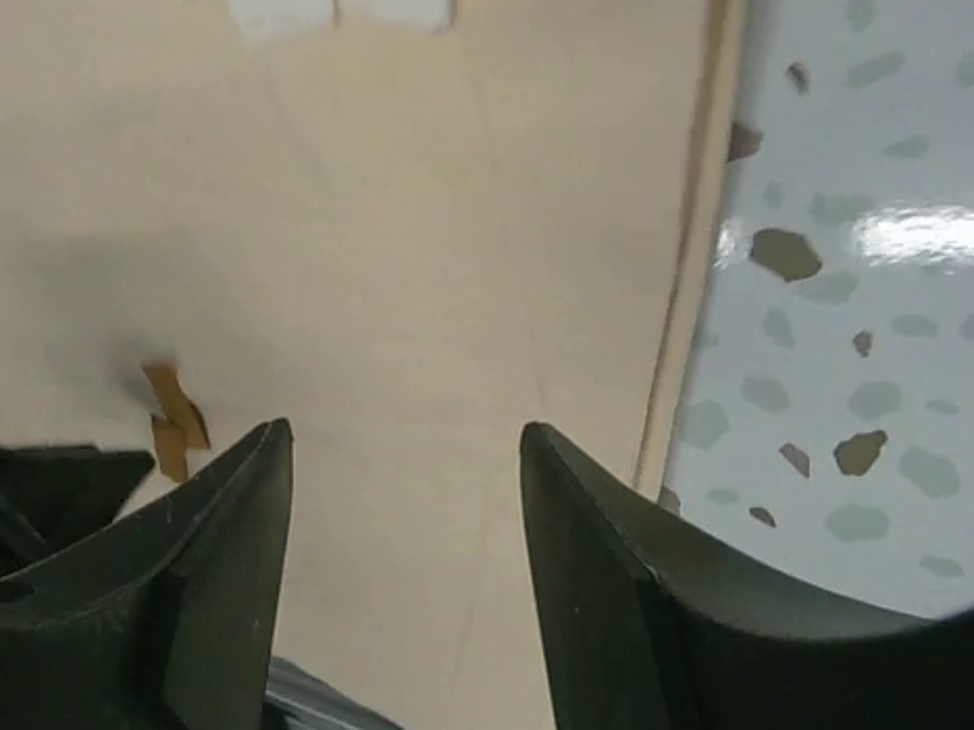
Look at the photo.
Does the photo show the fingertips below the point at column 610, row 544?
No
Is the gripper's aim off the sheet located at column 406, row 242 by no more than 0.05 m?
No
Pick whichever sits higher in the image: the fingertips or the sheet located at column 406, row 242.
The sheet located at column 406, row 242
